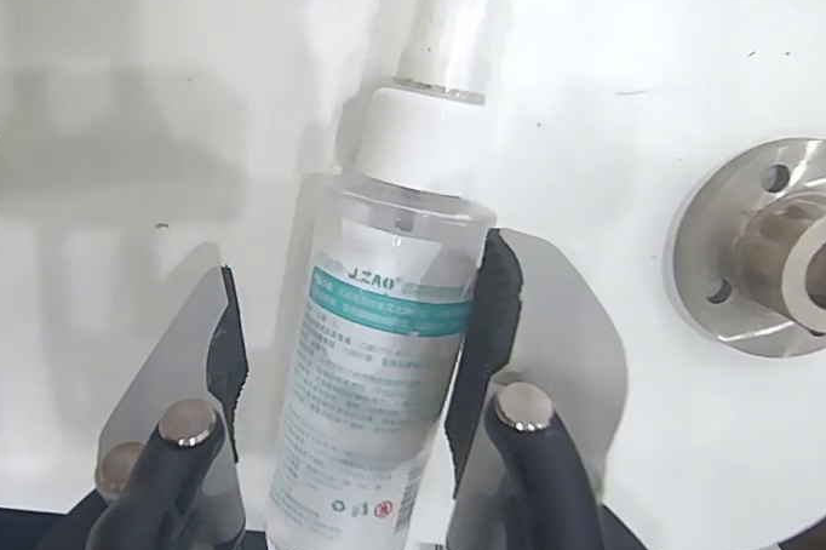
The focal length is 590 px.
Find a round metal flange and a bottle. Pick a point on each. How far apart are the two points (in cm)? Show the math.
Round metal flange: pixel (793, 244), depth: about 12.4 cm
Bottle: pixel (400, 230), depth: about 11.0 cm
Gap in the image plane: about 8.8 cm
Depth gap = 12.4 - 11.0 = 1.4 cm
Straight-line distance = sqrt(gap in the image plane^2 + depth gap^2) = sqrt(8.8^2 + 1.4^2) = 8.9 cm
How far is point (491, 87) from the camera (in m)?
0.141
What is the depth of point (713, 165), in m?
0.142
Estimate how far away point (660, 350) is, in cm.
15.7
